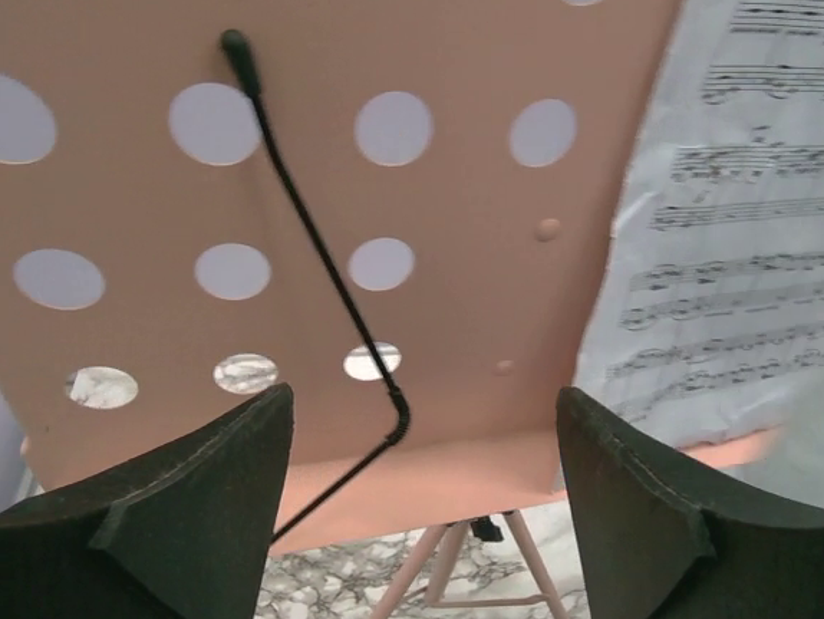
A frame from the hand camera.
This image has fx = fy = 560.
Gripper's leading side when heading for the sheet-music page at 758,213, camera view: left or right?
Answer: right
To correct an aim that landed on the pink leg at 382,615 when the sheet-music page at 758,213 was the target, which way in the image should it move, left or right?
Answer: right
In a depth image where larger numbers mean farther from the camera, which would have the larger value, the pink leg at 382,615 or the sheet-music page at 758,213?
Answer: the pink leg
